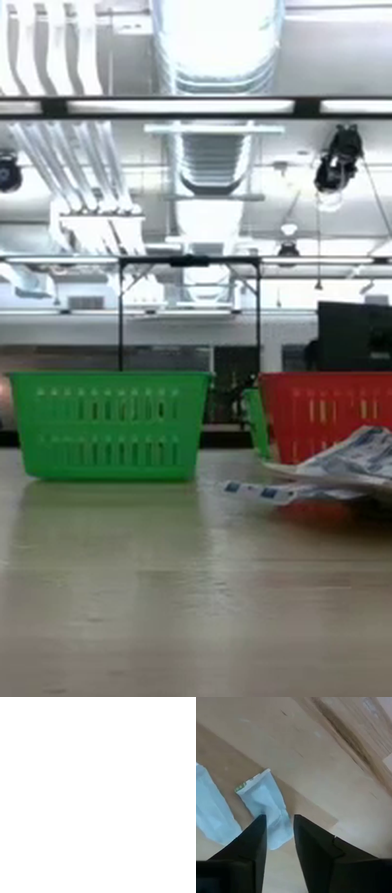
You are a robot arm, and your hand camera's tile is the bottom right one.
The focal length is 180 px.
[INFO] further back: the pale packet located at [267, 806] or the surface at [330, 831]: the surface at [330, 831]
[INFO] estimated depth of the surface at [206, 781]: 9 centimeters
[INFO] the surface at [324, 705] depth from viewpoint: 8 centimeters
